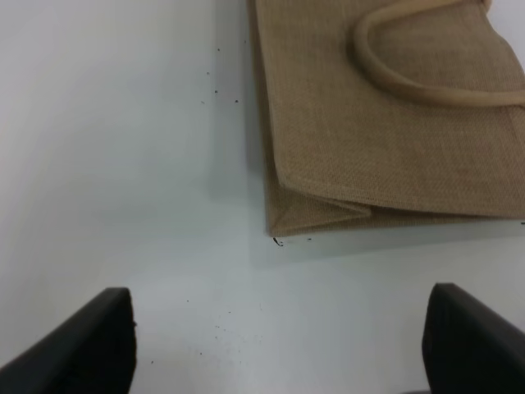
What three-part shift, in the hand's frame, reaches the handle? In centimeters, please. -> 10.7 to the right, then 0.2 up, then 30.2 forward
Along the direction of approach, how far does the bag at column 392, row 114 lie ahead of the tips? In centimeters, please. -> 28.6
